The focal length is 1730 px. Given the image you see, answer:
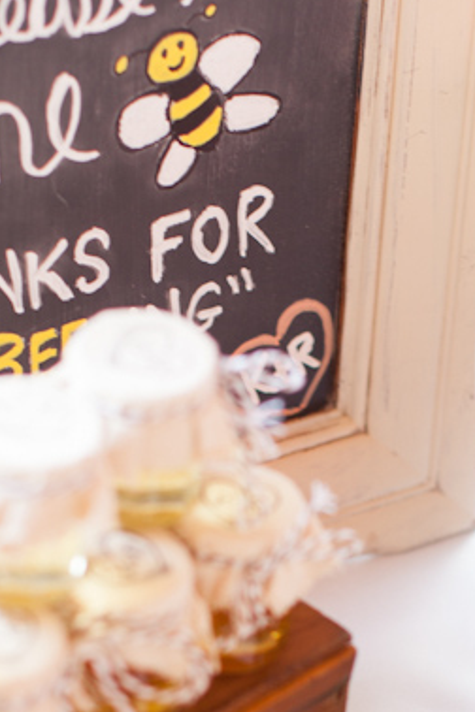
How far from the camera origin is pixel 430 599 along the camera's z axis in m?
1.07

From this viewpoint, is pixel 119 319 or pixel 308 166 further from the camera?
pixel 308 166

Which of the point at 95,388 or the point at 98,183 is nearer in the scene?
the point at 95,388

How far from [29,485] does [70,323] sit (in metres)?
0.32

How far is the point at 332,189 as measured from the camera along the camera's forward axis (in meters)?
1.02

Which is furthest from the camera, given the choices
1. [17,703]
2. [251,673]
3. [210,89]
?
[210,89]

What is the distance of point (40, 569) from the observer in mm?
670

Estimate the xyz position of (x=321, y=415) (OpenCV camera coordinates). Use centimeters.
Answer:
(5, 4, 108)

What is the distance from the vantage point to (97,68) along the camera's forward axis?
892 millimetres

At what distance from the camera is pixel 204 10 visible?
917mm

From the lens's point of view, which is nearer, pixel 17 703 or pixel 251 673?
pixel 17 703

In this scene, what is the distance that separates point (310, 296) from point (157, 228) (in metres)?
0.12

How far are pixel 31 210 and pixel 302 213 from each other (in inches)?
7.1

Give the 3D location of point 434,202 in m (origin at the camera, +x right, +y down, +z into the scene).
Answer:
(0.12, -0.09, 1.04)

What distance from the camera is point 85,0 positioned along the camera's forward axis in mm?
870

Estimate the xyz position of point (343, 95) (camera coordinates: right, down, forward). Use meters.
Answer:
(0.06, -0.15, 0.99)

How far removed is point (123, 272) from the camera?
0.96m

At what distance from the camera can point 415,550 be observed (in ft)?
3.67

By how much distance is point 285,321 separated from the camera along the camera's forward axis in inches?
40.9

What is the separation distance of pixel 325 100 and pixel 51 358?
21 cm

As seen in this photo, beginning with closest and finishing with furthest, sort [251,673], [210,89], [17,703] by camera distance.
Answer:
[17,703], [251,673], [210,89]

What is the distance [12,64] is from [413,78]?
26 cm

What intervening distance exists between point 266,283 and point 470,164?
0.48ft
